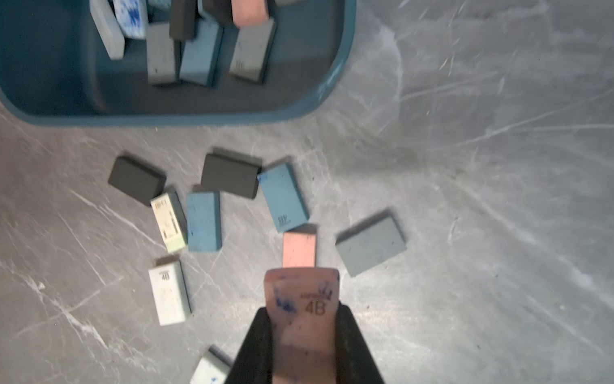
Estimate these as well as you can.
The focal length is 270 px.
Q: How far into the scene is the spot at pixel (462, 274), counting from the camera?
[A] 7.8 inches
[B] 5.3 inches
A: A
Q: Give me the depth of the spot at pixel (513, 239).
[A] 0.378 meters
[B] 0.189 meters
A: B
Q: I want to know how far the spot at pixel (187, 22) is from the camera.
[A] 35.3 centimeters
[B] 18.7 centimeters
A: B
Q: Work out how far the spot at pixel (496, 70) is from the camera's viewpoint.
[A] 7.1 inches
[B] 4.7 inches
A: A
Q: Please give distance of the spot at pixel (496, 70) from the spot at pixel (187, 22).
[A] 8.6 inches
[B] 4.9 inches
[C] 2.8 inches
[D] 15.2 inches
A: A
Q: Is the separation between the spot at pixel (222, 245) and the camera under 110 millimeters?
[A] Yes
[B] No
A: B
